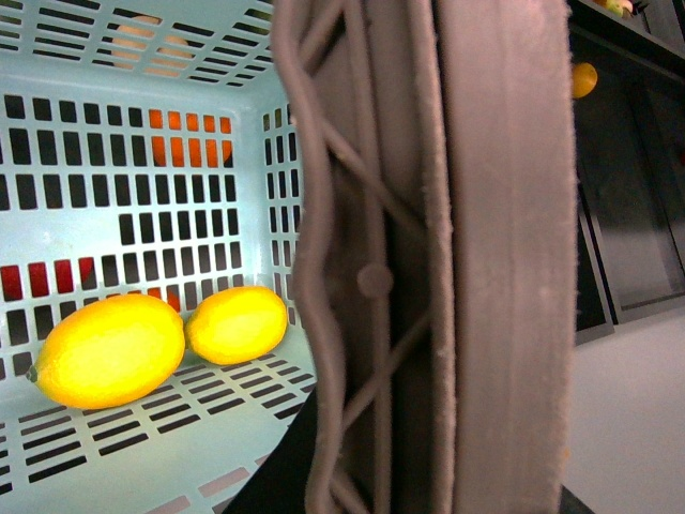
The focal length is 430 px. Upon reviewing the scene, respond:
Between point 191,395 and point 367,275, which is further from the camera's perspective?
point 191,395

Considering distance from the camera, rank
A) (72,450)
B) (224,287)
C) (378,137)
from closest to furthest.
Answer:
(378,137), (72,450), (224,287)

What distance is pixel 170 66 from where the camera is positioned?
10.94 inches

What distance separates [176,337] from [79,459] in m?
0.082

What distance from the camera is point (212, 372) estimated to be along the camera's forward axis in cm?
30.7

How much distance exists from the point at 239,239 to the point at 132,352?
0.404 feet

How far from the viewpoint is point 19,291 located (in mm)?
265

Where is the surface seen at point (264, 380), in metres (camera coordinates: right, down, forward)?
(-0.053, 0.082, 0.294)

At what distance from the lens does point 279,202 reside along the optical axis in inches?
13.02

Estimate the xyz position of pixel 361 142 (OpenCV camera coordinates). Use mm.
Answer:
(3, -21, 74)

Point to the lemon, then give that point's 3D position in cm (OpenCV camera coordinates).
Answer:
[107, 351], at (-13.4, 5.1, 24.2)

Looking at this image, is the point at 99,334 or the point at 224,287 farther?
the point at 224,287

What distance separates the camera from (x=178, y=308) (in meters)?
0.318

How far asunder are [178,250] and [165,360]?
8.9cm

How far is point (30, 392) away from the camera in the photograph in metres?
0.270

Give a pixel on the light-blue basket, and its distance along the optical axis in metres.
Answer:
(130, 162), 0.298 metres

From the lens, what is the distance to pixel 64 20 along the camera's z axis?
21.4cm

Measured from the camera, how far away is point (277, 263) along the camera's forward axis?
341 mm
